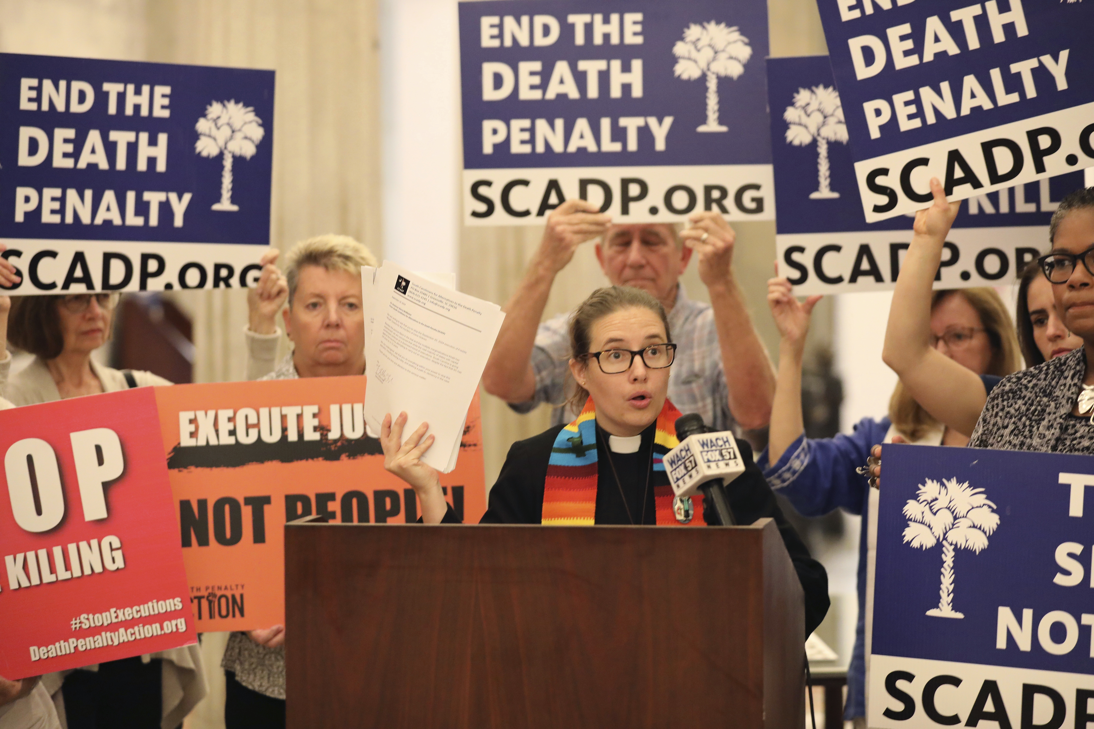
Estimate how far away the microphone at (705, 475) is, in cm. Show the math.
Edges: (681, 416), (734, 524)
Physical size across the line of sight ≈ 16.2 cm
Size in pixels = √((734 − 681)² + (524 − 416)²) = 120 px
Focal length ≈ 1960 px
Depth = focal length × physical size / size in pixels = 1960 × 16.2 / 120 = 264.6 cm
